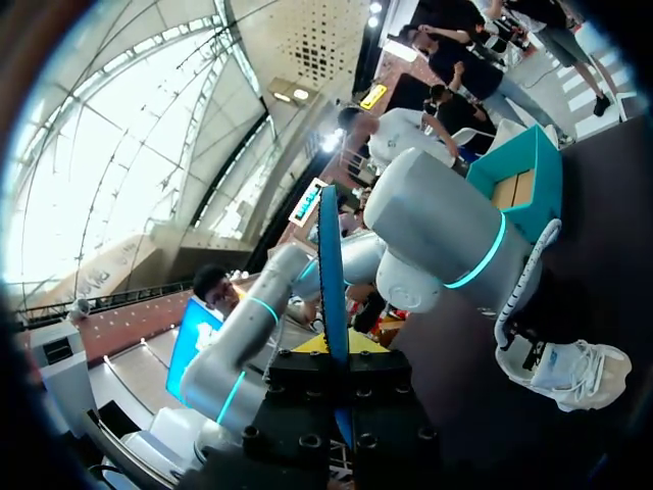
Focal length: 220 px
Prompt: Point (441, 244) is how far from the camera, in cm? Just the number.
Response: 16

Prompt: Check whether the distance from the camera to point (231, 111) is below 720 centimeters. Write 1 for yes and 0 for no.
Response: 1

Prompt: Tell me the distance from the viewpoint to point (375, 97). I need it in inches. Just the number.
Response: 201

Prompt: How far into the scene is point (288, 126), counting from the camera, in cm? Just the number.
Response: 557

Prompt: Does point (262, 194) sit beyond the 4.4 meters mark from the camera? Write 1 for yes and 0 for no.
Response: 1

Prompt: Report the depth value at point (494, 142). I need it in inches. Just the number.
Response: 44

